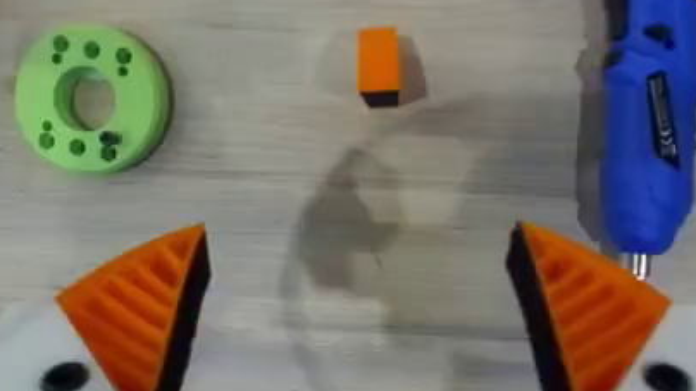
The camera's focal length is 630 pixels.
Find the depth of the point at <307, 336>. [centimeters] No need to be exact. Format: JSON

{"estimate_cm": 39}

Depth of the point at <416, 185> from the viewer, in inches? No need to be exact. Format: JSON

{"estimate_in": 15}

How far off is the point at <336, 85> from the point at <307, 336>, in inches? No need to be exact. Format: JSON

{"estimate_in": 6}

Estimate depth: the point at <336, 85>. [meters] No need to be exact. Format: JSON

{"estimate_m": 0.38}

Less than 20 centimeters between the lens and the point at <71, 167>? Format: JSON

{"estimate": false}

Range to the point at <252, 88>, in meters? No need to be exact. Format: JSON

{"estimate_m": 0.38}

